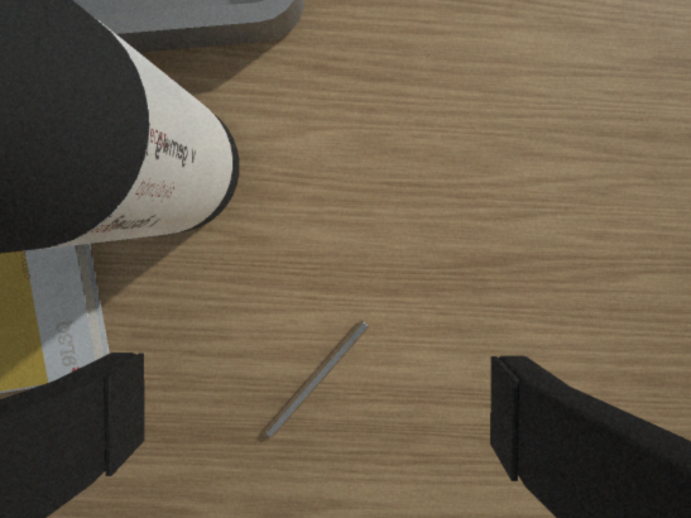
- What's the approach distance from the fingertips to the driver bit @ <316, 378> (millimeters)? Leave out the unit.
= 91
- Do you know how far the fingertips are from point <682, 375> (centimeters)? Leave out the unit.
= 19.0
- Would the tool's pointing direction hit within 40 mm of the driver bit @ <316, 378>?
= Yes
